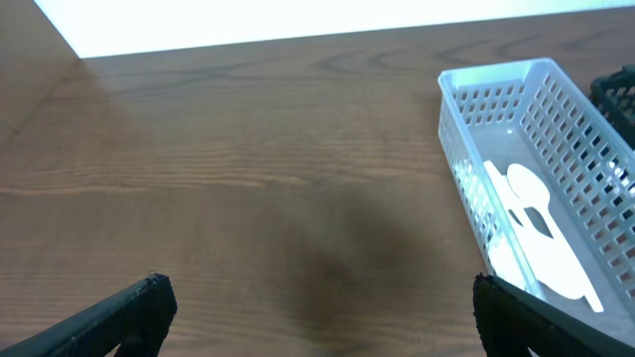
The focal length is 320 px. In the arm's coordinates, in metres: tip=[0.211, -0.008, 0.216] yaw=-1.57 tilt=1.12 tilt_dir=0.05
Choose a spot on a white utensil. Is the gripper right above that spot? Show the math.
White utensil: pixel (528, 186)
Where the gripper would land: below the picture
Offset right in the picture ~ 0.214 m
Offset up in the picture ~ 0.183 m
Picture right, in the arm's axes = (cos(yaw), sin(yaw)) = (cos(-1.57), sin(-1.57)) = (0.001, -1.000)
Picture up, in the arm's axes = (-sin(yaw), cos(yaw)) = (1.000, 0.001)
Move = offset right * picture right + offset up * picture up = 0.214 * (0.001, -1.000) + 0.183 * (1.000, 0.001) = (0.183, -0.214) m
Target = tip + move = (0.211, -0.008) + (0.183, -0.214) = (0.394, -0.222) m
Distance to move = sqrt(0.183**2 + (-0.214)**2) = 0.282 m
Lined up (within 0.02 m)? 0.282 >= 0.02, so no
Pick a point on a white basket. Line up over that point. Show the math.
White basket: pixel (521, 118)
Where the gripper would land: below the picture
Offset right in the picture ~ 0.237 m
Offset up in the picture ~ 0.280 m
Picture right, in the arm's axes = (cos(yaw), sin(yaw)) = (cos(-1.57), sin(-1.57)) = (0.001, -1.000)
Picture up, in the arm's axes = (-sin(yaw), cos(yaw)) = (1.000, 0.001)
Move = offset right * picture right + offset up * picture up = 0.237 * (0.001, -1.000) + 0.280 * (1.000, 0.001) = (0.280, -0.237) m
Target = tip + move = (0.211, -0.008) + (0.280, -0.237) = (0.491, -0.245) m
Distance to move = sqrt(0.280**2 + (-0.237)**2) = 0.367 m
Already lined up (within 0.02 m)? 0.367 >= 0.02, so no
